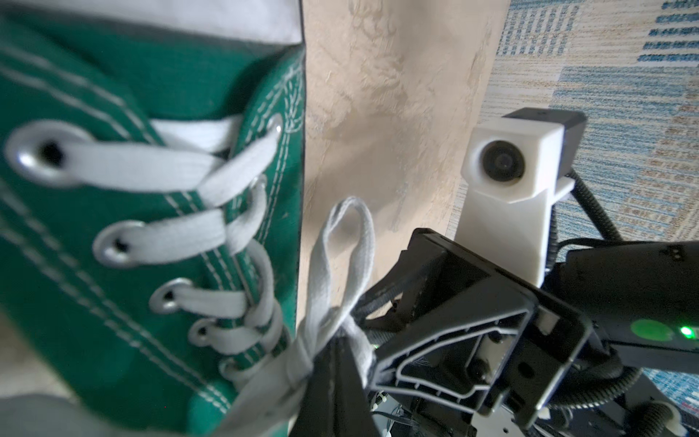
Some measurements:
**Question:** Which is more close to camera, the point at [510, 18] or the point at [550, 317]?
**Answer:** The point at [550, 317]

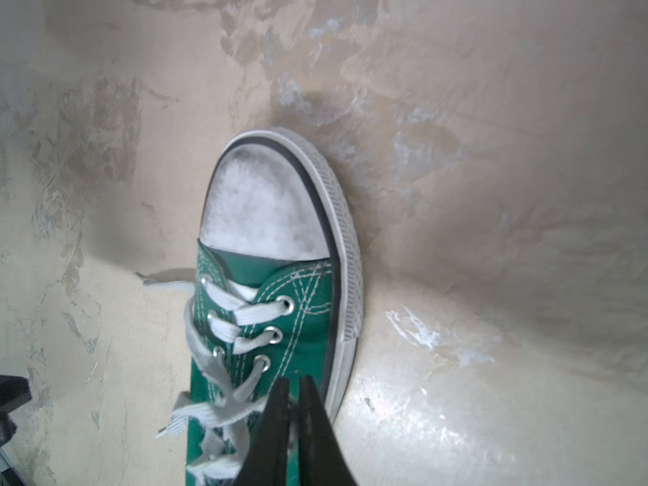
**Question:** Which is more close to camera, the point at [244, 233] or the point at [370, 438]?
**Answer:** The point at [244, 233]

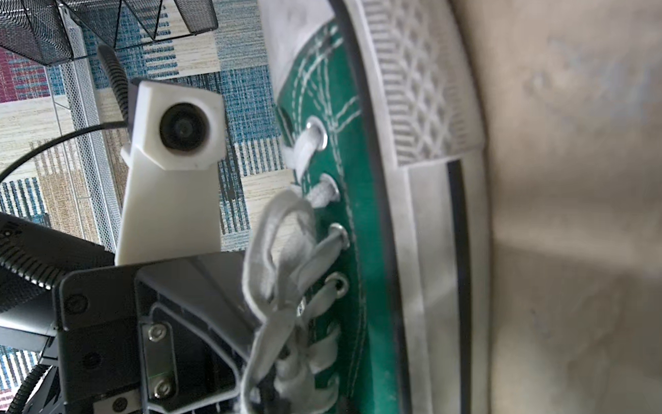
**Question:** Which is more close to camera, the point at [129, 410] or the point at [220, 33]?
**Answer:** The point at [129, 410]

